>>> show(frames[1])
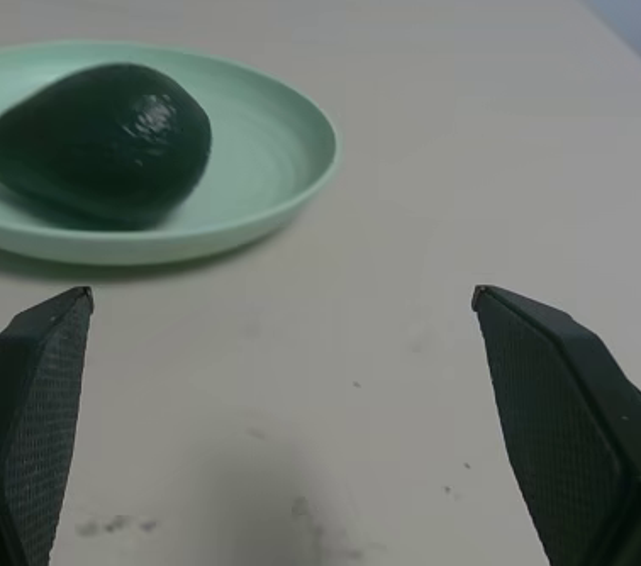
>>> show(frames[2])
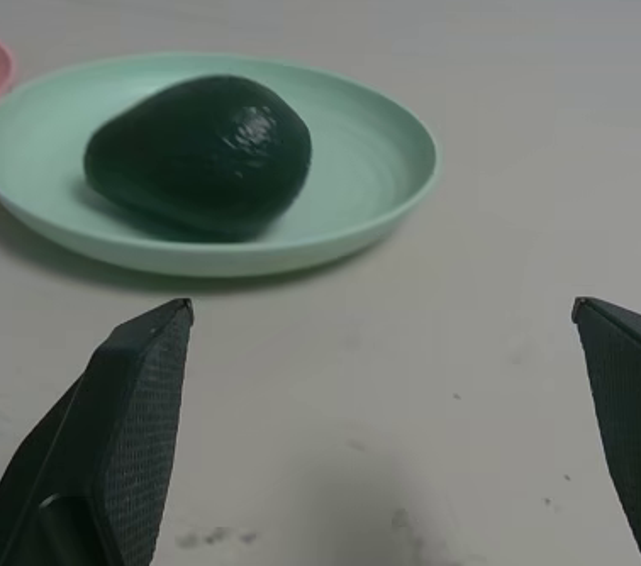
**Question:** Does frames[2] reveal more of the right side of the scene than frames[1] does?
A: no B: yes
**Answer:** A: no

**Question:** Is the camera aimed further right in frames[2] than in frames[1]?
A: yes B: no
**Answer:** B: no

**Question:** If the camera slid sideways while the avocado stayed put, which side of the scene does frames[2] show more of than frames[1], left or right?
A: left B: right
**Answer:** A: left

